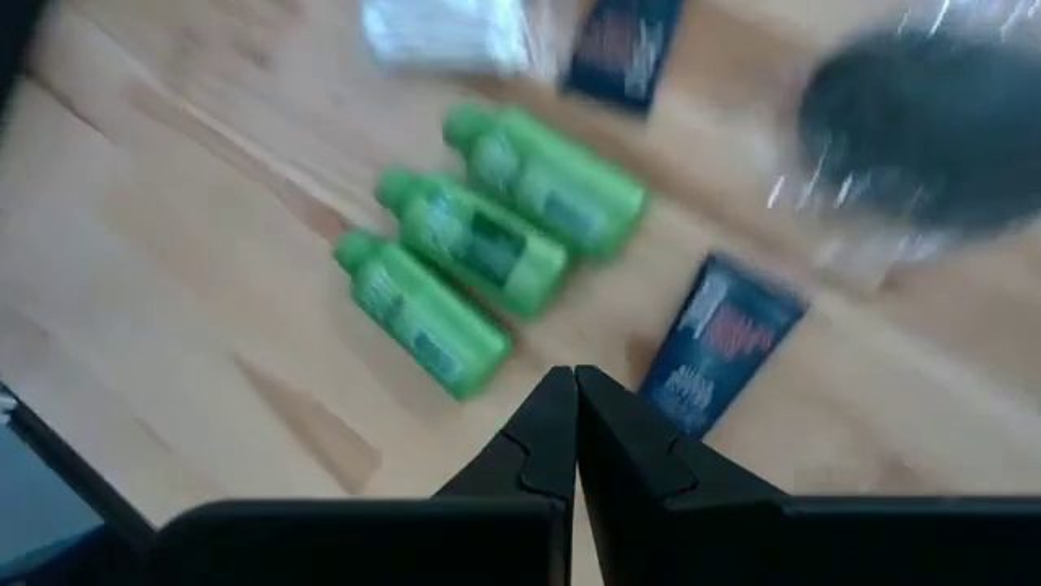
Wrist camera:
**Question:** Would 'it's to the right of the dark blue shave-butter tube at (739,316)' be a correct hint for locating the green bottle at (457,344) in this photo?
**Answer:** no

**Question:** After a vertical flip of this frame, where would the dark blue shave-butter tube appear: right or left?
**Answer:** right

